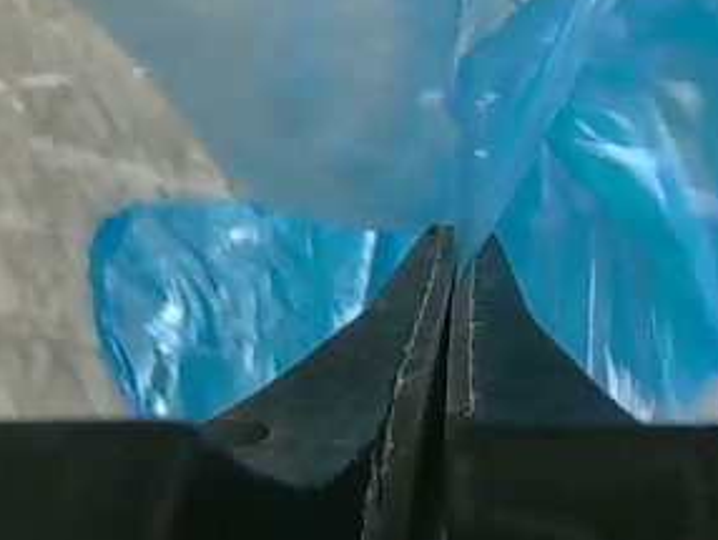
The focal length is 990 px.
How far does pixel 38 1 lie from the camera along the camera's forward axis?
37.0 centimetres

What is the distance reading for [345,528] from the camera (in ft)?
0.165

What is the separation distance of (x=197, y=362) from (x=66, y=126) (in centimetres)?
10.0

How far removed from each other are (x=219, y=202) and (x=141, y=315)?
0.051m

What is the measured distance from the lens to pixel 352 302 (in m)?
0.410

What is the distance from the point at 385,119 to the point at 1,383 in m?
0.171

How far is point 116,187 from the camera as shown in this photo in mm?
382

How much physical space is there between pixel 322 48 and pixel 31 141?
0.114 m

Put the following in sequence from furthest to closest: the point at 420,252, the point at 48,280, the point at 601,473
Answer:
the point at 48,280, the point at 420,252, the point at 601,473

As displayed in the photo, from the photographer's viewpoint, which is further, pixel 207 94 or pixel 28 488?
pixel 207 94

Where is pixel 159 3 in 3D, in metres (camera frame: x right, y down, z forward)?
(-0.077, -0.103, 0.383)

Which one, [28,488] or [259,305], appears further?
[259,305]

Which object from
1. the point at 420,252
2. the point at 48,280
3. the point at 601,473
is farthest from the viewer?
the point at 48,280

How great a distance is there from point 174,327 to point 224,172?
0.062 m

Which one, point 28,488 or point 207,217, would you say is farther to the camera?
point 207,217

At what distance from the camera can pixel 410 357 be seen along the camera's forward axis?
9.8 cm

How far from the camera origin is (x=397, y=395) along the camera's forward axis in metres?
0.090

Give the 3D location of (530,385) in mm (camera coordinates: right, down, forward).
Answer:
(16, 10, 90)

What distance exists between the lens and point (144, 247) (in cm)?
38.5

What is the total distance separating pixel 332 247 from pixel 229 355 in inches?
2.26

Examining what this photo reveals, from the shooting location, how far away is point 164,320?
0.389 meters

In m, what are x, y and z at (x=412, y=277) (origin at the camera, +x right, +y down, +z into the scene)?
(0.007, 0.001, 0.125)

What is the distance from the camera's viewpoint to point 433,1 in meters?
0.407
